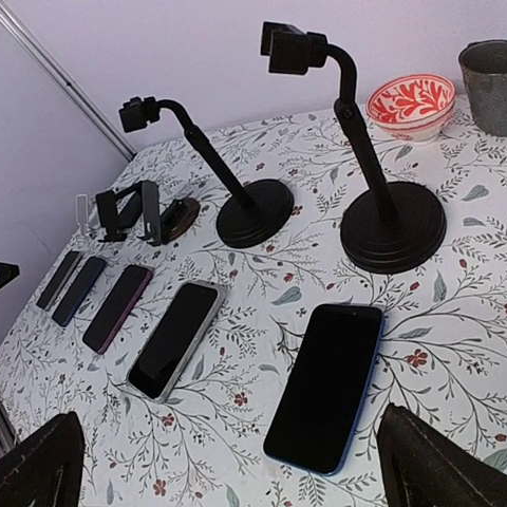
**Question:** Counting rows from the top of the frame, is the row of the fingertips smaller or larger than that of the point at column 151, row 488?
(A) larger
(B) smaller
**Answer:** B

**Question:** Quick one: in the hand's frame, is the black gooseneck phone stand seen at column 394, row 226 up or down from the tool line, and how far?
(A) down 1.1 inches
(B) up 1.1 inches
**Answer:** A

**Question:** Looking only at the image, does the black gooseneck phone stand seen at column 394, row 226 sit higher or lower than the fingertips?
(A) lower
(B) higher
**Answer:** B

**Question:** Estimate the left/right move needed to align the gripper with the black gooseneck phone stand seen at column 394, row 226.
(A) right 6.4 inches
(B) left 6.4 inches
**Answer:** A

